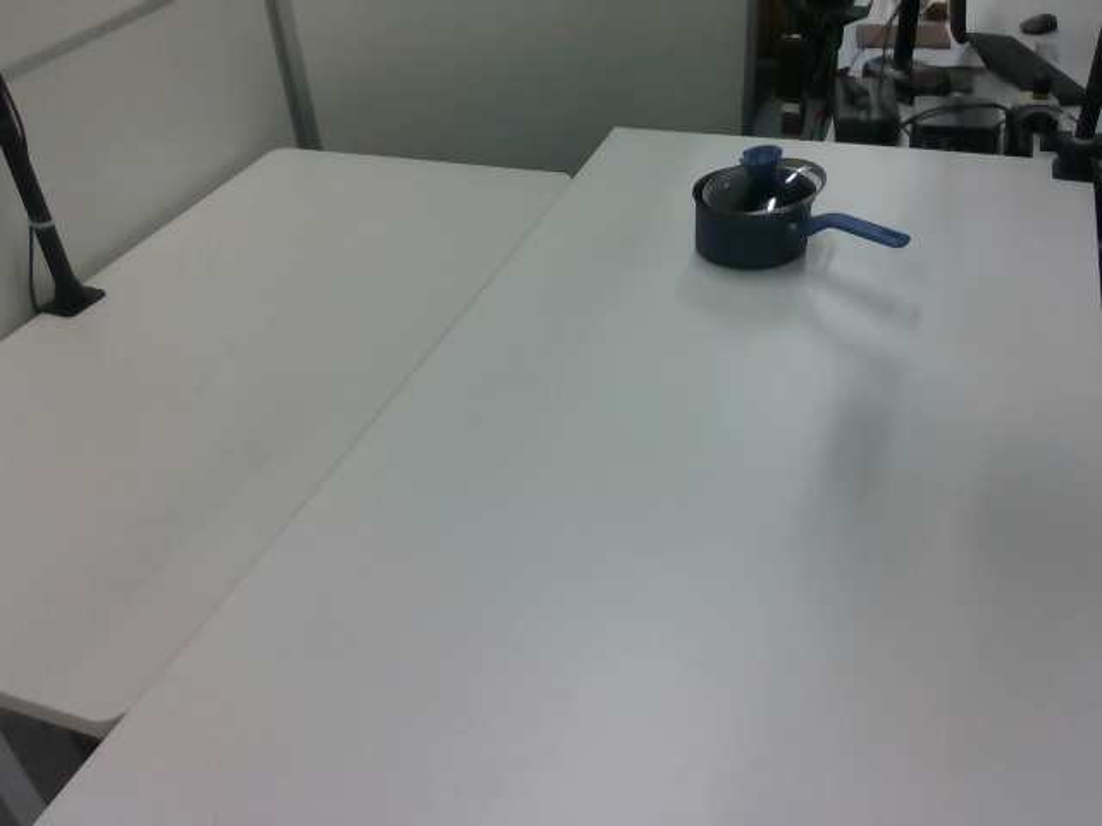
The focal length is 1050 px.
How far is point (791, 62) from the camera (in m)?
0.99
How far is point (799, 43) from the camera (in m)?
0.98
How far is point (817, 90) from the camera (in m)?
1.11
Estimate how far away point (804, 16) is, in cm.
98.8
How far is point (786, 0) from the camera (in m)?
1.00
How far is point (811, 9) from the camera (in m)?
0.98
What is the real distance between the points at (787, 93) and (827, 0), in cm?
8.8
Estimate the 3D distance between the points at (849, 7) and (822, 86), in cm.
12.4
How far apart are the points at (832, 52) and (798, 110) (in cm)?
9.3
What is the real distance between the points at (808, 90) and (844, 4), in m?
0.08
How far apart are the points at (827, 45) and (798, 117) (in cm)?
7.1
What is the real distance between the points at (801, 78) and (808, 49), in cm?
2.7
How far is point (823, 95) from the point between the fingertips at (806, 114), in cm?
4.4
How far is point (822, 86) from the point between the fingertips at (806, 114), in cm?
4.5
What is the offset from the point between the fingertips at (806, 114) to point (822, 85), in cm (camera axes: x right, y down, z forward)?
2.1, -3.6, 1.9
